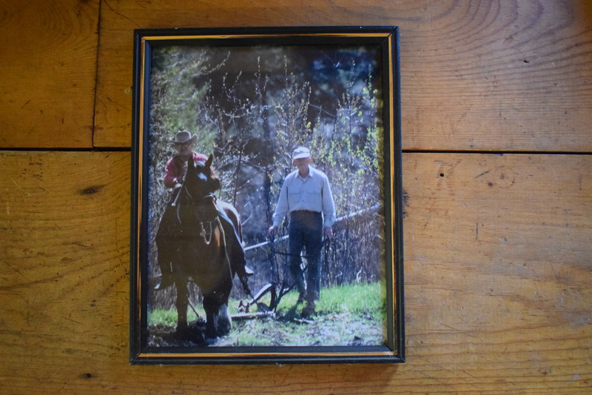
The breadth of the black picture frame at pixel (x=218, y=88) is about two hundred twenty-five millimetres.
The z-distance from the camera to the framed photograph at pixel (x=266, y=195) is four hundred thirty-one millimetres.
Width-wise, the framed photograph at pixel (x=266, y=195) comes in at two hundred twenty-seven millimetres.
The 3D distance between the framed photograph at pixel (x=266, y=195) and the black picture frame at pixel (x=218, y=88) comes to one hundred one millimetres.
